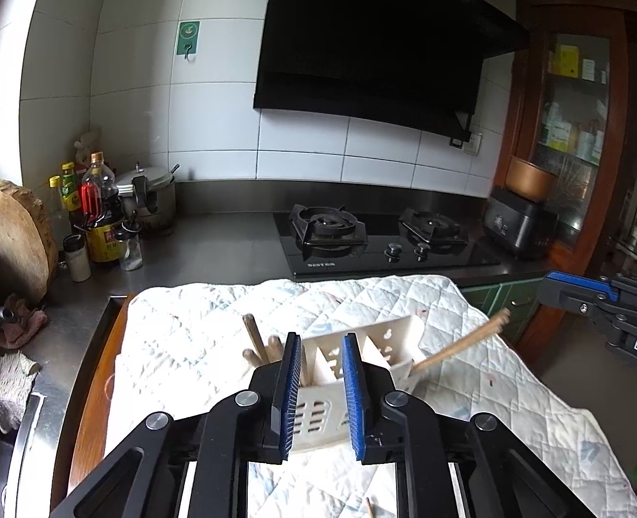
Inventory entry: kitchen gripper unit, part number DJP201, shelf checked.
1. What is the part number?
The part number is DJP201.
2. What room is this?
It is a kitchen with a dark countertop and white tiled walls.
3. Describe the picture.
A robot gripper with two black arms points at a white slotted holder with wooden sticks on a quilted cloth, with a gas stove and bottles on the counter behind.
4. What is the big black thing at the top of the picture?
A range hood
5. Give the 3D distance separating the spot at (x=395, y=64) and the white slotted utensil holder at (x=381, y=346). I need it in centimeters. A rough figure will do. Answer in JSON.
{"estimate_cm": 98}
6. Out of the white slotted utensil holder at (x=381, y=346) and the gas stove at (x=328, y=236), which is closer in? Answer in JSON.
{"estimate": "white slotted utensil holder"}
